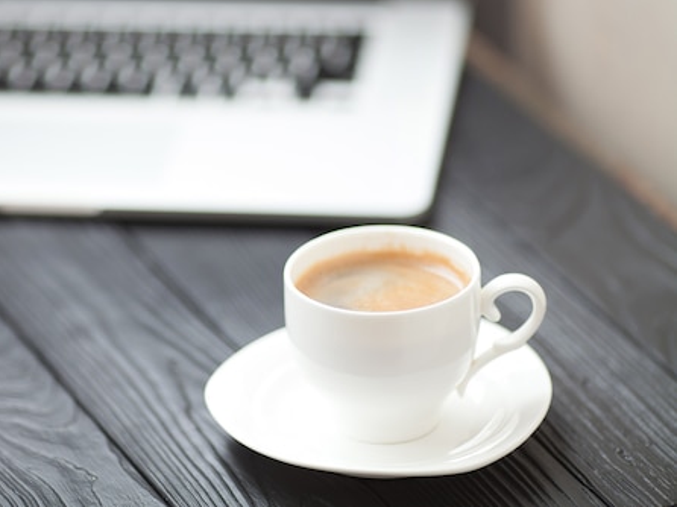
Of the laptop trackpad @ 64,152 and the cup rim @ 381,231, the one in front from the camera's view is the cup rim.
The estimated depth of the white ceramic cup @ 396,345 from the camera is 81cm.
The range from the camera to the saucer rim @ 395,471 is 82cm.
The laptop trackpad @ 64,152 lies at a distance from the white ceramic cup @ 396,345 of about 32cm.
The segment joining the white saucer @ 318,442 and the saucer rim @ 395,471 has a length of 4cm.
Comparing how far point 176,69 and point 322,340 are from the camera, the nearer is point 322,340.
Of point 386,387 and point 226,293, the shallower in depth is point 386,387.
Seen from the camera, the white saucer @ 318,442 lies at a depth of 84cm.
